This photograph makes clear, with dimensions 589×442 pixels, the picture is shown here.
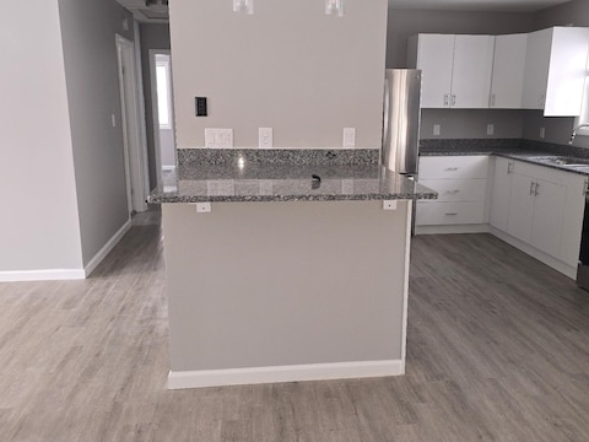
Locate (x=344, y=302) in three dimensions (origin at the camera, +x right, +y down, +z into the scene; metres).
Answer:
(0.26, 0.42, 2.75)

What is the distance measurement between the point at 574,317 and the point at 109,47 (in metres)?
4.75

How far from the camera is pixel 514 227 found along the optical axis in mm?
5130

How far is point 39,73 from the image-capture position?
398cm

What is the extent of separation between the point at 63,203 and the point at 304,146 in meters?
2.29

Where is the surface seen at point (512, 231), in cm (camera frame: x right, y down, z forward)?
(217, 10, 518)

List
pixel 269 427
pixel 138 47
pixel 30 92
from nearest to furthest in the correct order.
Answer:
1. pixel 269 427
2. pixel 30 92
3. pixel 138 47

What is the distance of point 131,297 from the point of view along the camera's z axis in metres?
3.94

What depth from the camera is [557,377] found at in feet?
9.09

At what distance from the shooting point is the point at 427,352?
3.07 metres

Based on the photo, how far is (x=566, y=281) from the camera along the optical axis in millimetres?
4198

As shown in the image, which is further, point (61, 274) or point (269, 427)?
point (61, 274)

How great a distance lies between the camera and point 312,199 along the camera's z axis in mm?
2165

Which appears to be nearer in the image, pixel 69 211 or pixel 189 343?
pixel 189 343

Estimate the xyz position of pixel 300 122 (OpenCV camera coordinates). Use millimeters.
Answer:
(31, -530, 2846)

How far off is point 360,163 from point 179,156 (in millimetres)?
968

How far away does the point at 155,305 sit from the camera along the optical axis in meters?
3.80

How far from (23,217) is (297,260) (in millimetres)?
2596

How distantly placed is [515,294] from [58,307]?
10.9ft

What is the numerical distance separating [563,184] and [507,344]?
1781mm

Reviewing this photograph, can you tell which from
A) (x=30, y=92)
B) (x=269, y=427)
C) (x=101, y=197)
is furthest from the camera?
(x=101, y=197)

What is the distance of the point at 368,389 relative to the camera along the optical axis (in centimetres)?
269

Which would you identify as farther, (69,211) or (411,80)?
(411,80)
